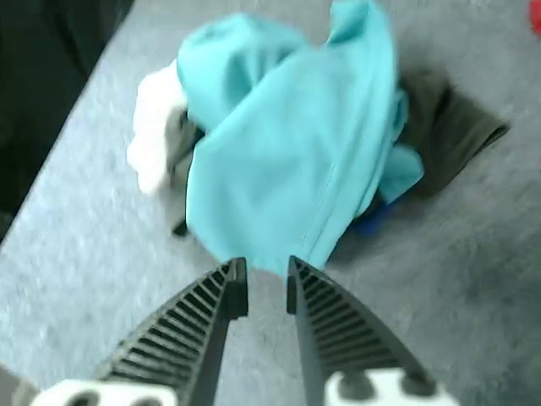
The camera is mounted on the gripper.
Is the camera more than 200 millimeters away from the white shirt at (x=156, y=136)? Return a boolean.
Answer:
true
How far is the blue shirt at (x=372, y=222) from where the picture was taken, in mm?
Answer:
289 millimeters
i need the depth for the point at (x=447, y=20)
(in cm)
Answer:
33.9 centimeters
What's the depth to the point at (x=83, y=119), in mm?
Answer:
465 millimeters
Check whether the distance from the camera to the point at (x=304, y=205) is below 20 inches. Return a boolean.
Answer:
true
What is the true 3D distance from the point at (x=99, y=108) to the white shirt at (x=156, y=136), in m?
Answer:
0.222 meters
